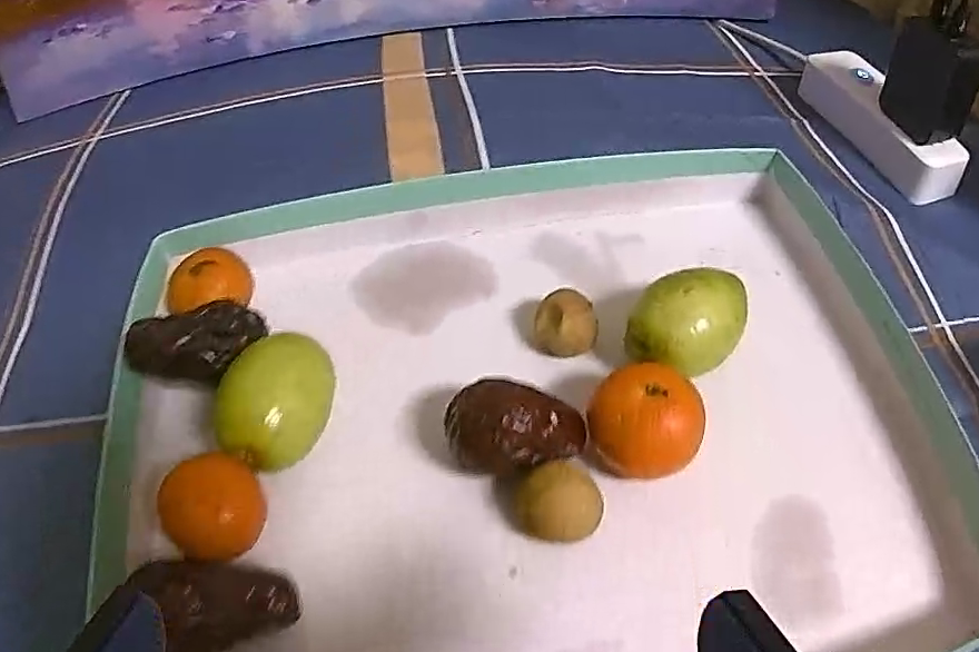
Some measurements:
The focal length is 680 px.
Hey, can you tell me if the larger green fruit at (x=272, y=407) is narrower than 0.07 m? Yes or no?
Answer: Yes.
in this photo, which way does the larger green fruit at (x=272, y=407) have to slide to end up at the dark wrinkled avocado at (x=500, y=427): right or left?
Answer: Right.
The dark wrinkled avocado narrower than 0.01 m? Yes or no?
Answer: No.
